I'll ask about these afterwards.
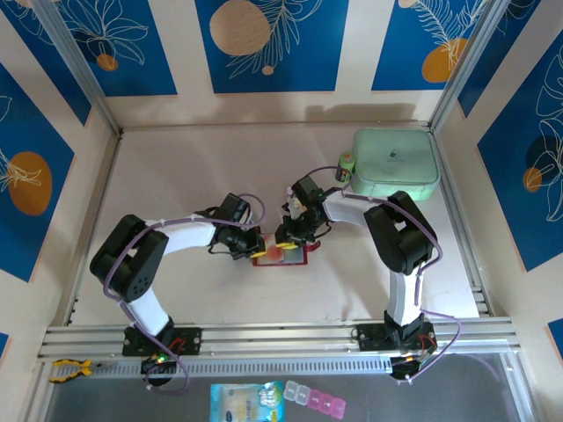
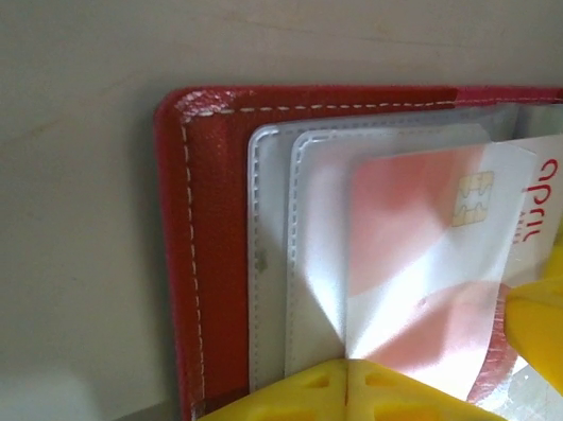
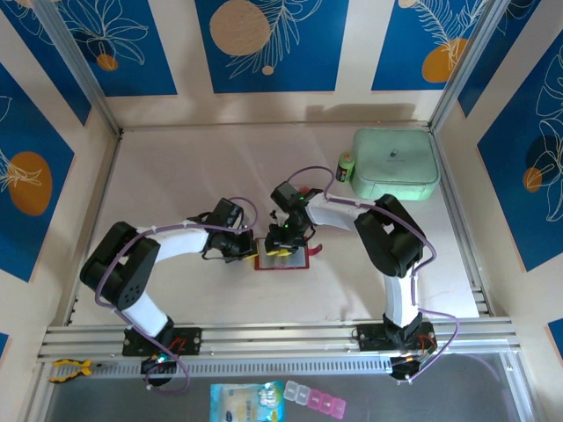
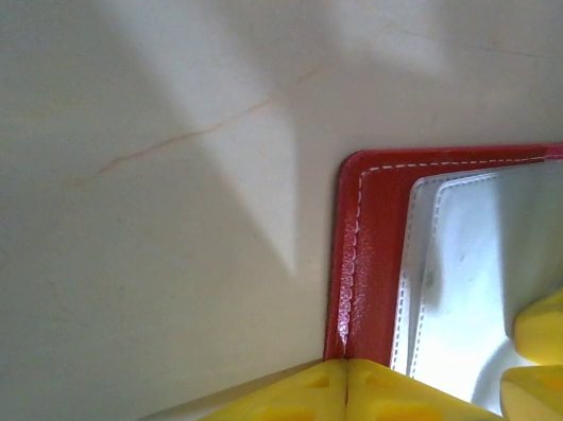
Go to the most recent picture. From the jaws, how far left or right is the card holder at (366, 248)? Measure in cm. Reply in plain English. Best guess: 0.4 cm to the right.
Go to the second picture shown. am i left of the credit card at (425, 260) yep
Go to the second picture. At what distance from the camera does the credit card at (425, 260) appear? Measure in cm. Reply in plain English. It's roughly 8.8 cm from the lens.
